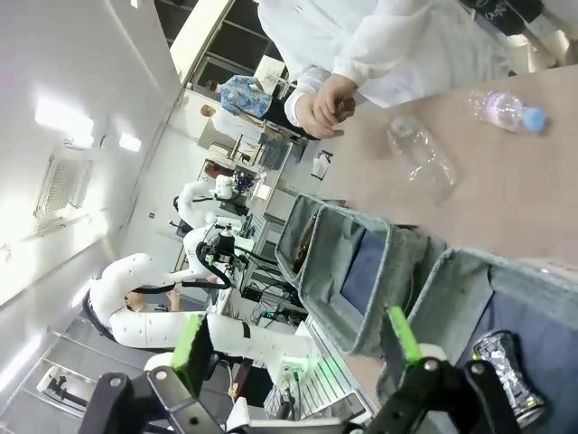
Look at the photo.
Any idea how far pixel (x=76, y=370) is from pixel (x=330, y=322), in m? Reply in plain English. I'd say 4.04 m.
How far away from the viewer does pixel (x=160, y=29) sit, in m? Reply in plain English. I'd estimate 3.23 m.
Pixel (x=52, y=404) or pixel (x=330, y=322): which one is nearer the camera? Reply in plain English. Pixel (x=330, y=322), it seems.
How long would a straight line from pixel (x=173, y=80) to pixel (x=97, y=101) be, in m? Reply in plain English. Straight line: 2.42 m.
